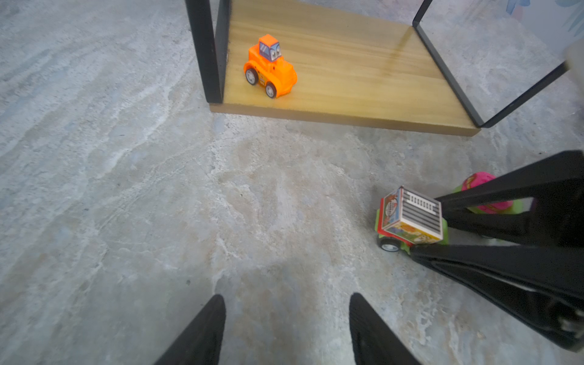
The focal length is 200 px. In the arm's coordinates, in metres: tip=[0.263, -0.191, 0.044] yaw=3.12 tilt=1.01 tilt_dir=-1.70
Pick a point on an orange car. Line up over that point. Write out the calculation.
Orange car: at (270, 67)
Going straight down, the gripper lands at: (275, 307)
Gap right in the image ≈ -0.014 m
Gap up in the image ≈ 0.166 m
Image right, in the arm's axes = (cos(yaw), sin(yaw)) = (cos(3.12), sin(3.12)) = (-1.000, 0.022)
Image up, in the arm's axes = (-sin(yaw), cos(yaw)) = (-0.022, -1.000)
Move = gap right × image right + gap up × image up = -0.014 × (-1.000, 0.022) + 0.166 × (-0.022, -1.000) = (0.010, -0.166) m
Goal = tip + move = (0.263, -0.191) + (0.010, -0.166) = (0.273, -0.357) m
Distance to move = √(0.010² + (-0.166)²) = 0.166 m
Lined up before moving (within 0.02 m)? 0.166 ≥ 0.02, so no
